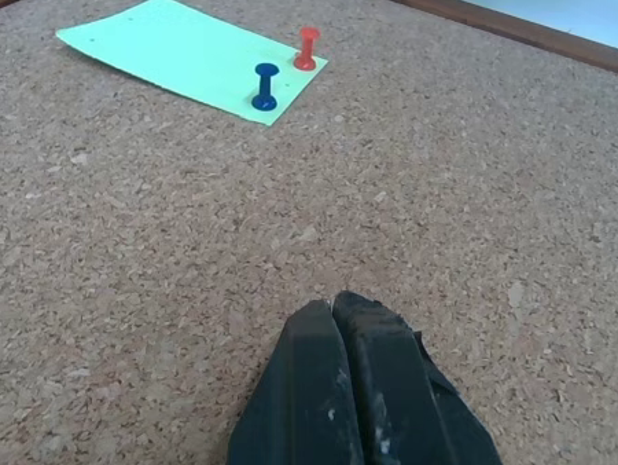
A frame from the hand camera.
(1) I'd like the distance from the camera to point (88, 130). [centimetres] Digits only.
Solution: 14.5
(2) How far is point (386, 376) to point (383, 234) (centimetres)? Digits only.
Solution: 6.4
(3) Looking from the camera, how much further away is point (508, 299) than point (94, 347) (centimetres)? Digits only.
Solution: 2.4
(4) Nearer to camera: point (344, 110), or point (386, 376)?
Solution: point (386, 376)
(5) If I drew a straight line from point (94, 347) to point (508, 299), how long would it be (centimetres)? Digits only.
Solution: 8.8
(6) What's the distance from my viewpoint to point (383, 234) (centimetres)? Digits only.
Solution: 13.2
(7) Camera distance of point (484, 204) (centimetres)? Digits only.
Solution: 14.6
